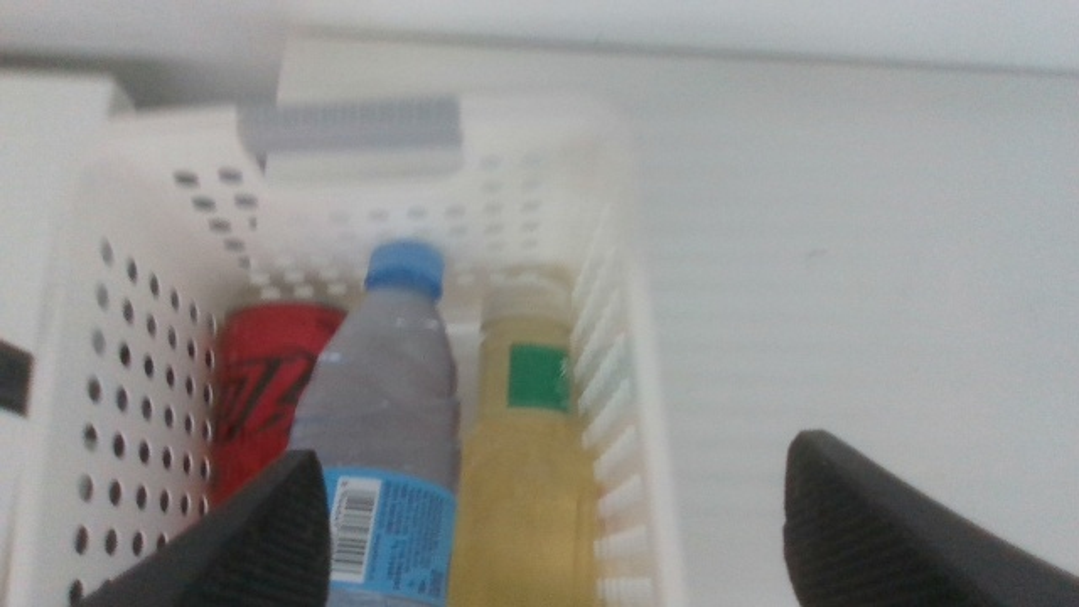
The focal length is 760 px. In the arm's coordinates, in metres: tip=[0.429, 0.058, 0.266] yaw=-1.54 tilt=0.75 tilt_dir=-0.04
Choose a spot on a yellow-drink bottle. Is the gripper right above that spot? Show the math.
Yellow-drink bottle: pixel (528, 454)
Spot straight below the gripper: (530, 567)
Offset right in the image ≈ 0.000 m
Offset up in the image ≈ 0.041 m
Image right, in the arm's axes = (cos(yaw), sin(yaw)) = (cos(-1.54), sin(-1.54)) = (0.031, -1.000)
Image up, in the arm's axes = (-sin(yaw), cos(yaw)) = (1.000, 0.031)
Move = offset right × image right + offset up × image up = 0.000 × (0.031, -1.000) + 0.041 × (1.000, 0.031) = (0.041, 0.001) m
New position = tip + move = (0.429, 0.058) + (0.041, 0.001) = (0.470, 0.059) m
Length of the move = √(0.041² + 0.001²) = 0.041 m
Lined up (within 0.02 m)? 0.041 ≥ 0.02, so no
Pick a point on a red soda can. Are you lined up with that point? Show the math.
Red soda can: pixel (270, 386)
Spot straight below the gripper: (530, 567)
Offset right in the image ≈ -0.108 m
Offset up in the image ≈ 0.077 m
Image right, in the arm's axes = (cos(yaw), sin(yaw)) = (cos(-1.54), sin(-1.54)) = (0.031, -1.000)
Image up, in the arm's axes = (-sin(yaw), cos(yaw)) = (1.000, 0.031)
Move = offset right × image right + offset up × image up = -0.108 × (0.031, -1.000) + 0.077 × (1.000, 0.031) = (0.074, 0.110) m
New position = tip + move = (0.429, 0.058) + (0.074, 0.110) = (0.503, 0.168) m
Length of the move = √(0.074² + 0.110²) = 0.133 m
Lined up (within 0.02 m)? 0.133 ≥ 0.02, so no
